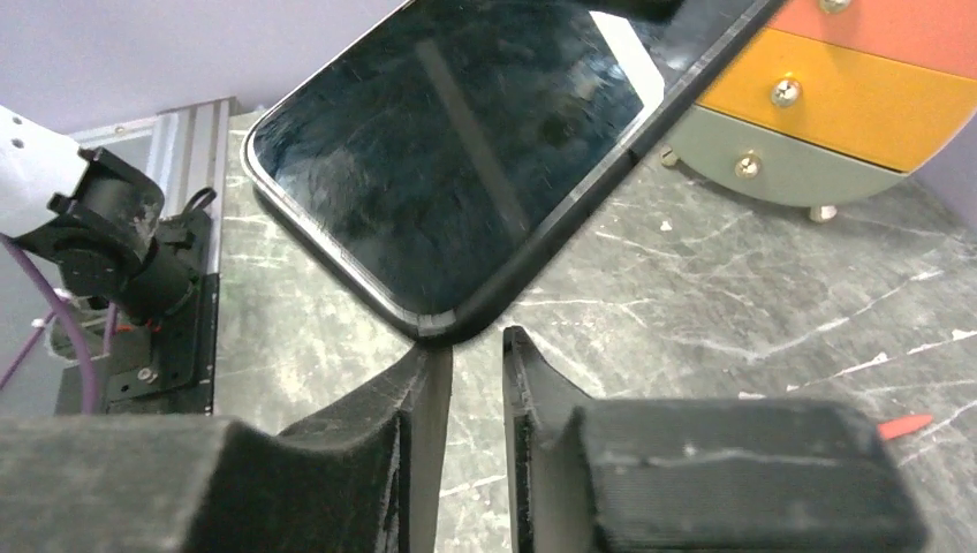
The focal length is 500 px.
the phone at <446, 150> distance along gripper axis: 9 mm.
